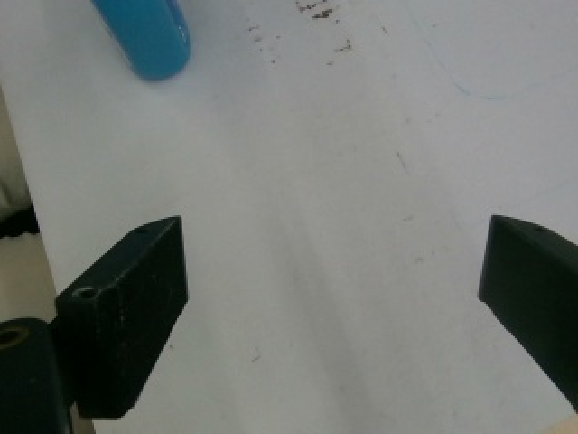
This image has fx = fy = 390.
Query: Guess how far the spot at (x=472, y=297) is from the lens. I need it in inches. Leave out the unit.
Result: 9
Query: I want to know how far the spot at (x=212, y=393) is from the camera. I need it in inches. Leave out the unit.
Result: 9
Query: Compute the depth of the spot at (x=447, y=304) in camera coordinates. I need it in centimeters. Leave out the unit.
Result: 24
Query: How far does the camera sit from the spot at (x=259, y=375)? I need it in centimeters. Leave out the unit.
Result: 23
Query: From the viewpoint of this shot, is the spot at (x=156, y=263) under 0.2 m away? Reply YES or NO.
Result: YES
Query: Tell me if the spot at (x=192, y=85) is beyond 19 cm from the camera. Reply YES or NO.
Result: YES
